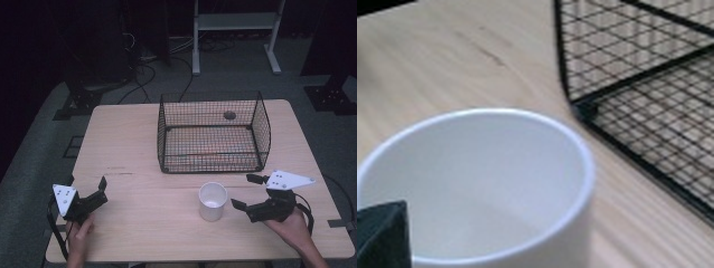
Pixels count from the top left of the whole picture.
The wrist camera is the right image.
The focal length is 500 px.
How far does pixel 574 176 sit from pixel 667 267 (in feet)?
0.349

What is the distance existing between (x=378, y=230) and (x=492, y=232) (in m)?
0.124

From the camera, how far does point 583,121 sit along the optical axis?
34.1 cm

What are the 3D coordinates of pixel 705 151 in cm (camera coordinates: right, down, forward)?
(10.9, 1.1, 31.0)

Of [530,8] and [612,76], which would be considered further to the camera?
[530,8]

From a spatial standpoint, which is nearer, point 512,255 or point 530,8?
point 512,255

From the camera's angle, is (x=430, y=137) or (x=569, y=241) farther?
(x=430, y=137)

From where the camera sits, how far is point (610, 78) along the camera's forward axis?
1.313 ft

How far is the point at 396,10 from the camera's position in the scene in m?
0.562

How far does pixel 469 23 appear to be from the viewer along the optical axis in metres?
0.517

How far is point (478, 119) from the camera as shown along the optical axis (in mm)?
179

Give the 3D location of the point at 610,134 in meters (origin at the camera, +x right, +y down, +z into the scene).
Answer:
(0.049, 0.001, 0.322)

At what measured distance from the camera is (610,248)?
254 mm

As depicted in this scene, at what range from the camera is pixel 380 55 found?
1.539ft

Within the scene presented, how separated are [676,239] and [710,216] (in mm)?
22

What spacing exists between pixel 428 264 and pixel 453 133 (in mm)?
67

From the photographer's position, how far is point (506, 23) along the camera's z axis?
0.511 m
